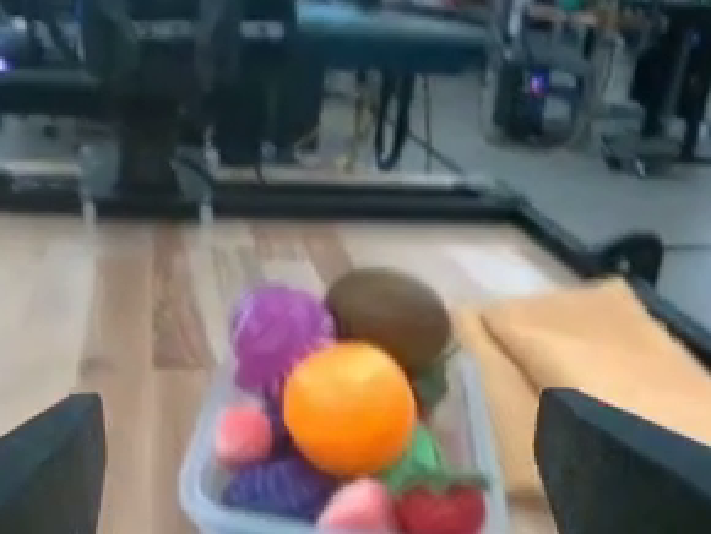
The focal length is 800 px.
the orange breadth = 5 centimetres
the orange observed depth = 31 centimetres
the strawberry located at (437, 510) depth estimate = 28 centimetres
